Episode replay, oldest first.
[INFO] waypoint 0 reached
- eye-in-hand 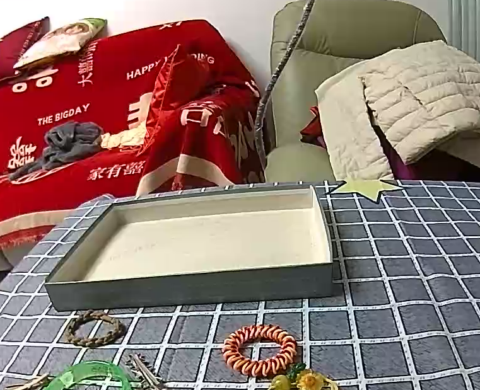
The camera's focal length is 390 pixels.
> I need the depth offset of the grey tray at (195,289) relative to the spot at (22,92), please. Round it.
about -144 centimeters
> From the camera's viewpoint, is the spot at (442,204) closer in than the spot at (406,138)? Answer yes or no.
yes
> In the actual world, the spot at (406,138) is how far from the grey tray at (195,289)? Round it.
about 58 centimeters
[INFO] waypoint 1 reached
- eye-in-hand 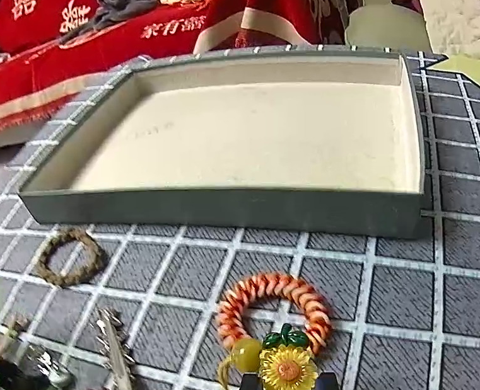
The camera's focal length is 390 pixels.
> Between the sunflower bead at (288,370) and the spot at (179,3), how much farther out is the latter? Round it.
about 115 centimeters
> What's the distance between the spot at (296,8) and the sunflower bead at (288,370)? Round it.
about 91 centimeters
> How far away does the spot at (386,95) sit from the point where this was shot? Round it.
about 34 centimeters
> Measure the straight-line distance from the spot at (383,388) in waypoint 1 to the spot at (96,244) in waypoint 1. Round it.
about 20 centimeters
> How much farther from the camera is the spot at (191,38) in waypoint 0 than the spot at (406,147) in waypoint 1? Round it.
142 centimeters
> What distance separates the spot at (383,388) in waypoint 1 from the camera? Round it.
about 15 centimeters
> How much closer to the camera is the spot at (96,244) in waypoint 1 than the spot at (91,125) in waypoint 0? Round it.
136 centimeters
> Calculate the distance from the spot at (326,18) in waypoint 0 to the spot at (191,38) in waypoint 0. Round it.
about 62 centimeters
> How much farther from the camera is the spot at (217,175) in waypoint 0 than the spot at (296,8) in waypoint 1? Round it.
27 centimeters
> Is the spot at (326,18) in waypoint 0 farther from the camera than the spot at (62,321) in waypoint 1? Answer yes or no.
yes
